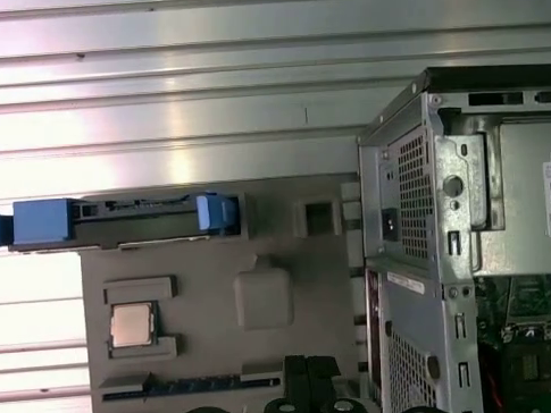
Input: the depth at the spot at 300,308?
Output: 37.1cm
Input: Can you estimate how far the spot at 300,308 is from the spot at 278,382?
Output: 6.1cm
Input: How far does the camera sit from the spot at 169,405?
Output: 36.0cm
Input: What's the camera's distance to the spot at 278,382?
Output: 34.6cm
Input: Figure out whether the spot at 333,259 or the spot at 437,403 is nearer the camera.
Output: the spot at 437,403
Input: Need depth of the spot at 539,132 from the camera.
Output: 22.3cm
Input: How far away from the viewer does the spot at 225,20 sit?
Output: 38.5cm
